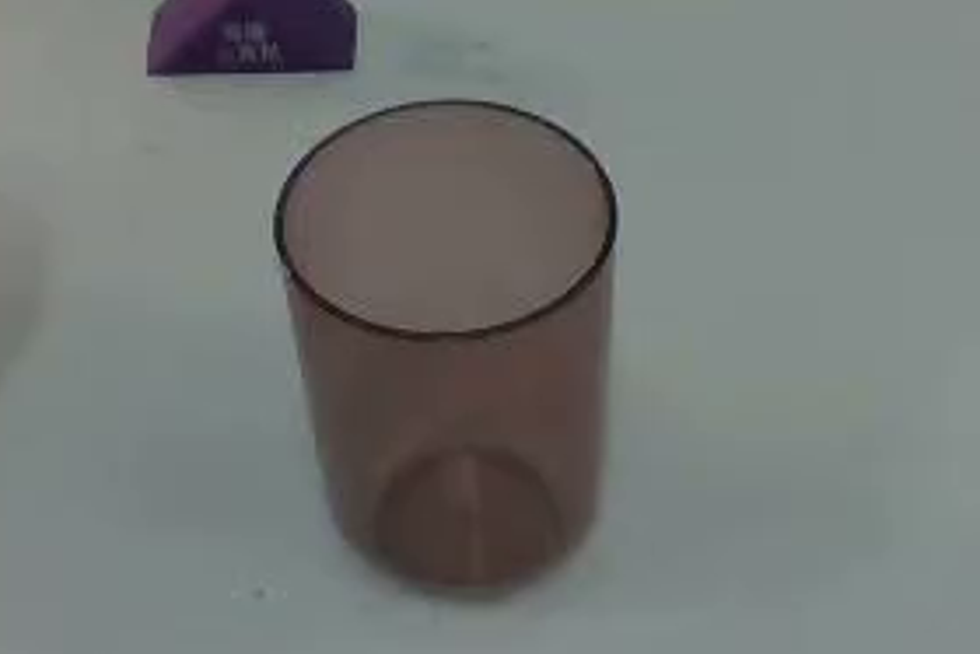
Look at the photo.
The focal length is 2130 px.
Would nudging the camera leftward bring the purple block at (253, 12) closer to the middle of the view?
yes
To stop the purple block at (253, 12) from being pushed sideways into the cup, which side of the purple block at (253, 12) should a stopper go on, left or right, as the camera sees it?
right
